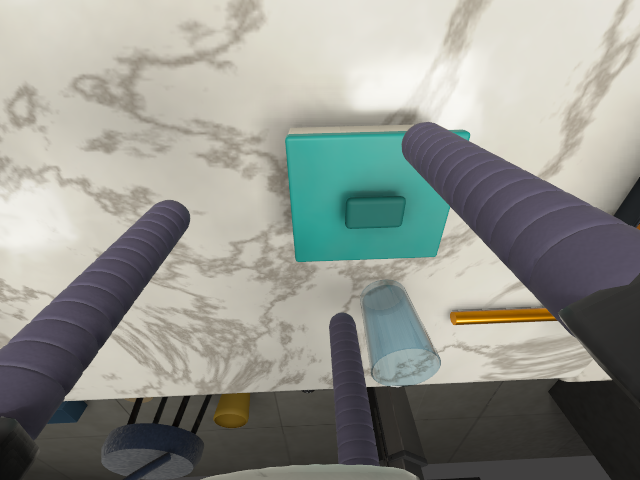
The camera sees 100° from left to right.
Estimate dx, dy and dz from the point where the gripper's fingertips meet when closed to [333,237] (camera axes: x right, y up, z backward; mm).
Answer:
(16, -1, -89)

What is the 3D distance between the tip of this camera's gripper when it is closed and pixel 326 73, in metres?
0.147

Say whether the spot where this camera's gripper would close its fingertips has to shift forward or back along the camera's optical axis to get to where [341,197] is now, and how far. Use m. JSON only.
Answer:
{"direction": "forward", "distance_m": 0.068}

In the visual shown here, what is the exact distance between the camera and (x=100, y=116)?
222mm

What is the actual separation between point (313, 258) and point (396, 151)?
0.112 m

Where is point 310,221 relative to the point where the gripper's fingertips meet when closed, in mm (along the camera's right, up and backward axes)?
(-3, 12, -79)

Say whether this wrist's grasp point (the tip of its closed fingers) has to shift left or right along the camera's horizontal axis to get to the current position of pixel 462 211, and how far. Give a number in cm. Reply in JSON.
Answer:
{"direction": "right", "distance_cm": 4.0}

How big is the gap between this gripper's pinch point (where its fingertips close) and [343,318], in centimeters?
5.9

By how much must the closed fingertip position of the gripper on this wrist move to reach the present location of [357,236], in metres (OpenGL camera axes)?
(0.037, 0.000, -0.089)

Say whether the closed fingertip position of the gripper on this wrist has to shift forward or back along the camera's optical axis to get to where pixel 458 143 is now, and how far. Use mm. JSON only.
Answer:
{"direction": "back", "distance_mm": 63}

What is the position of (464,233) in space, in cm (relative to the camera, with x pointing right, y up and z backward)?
(16.2, 0.7, -30.1)

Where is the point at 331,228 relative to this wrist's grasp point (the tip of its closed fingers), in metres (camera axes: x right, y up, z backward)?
(0.014, 0.007, -0.083)

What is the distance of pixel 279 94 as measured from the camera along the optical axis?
21.8 cm

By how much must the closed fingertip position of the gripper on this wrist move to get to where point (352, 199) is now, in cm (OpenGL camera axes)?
(2.9, 2.7, -5.6)

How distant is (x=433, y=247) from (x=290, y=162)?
0.145m

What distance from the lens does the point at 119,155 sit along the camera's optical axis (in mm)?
240

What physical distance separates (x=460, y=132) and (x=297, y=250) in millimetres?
152

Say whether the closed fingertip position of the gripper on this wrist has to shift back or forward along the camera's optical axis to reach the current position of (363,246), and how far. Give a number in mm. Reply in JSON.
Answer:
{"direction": "forward", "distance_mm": 95}

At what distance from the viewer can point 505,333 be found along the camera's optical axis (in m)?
0.407

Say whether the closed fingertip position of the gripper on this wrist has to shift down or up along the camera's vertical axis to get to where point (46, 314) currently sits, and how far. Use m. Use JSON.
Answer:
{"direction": "down", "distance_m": 0.021}
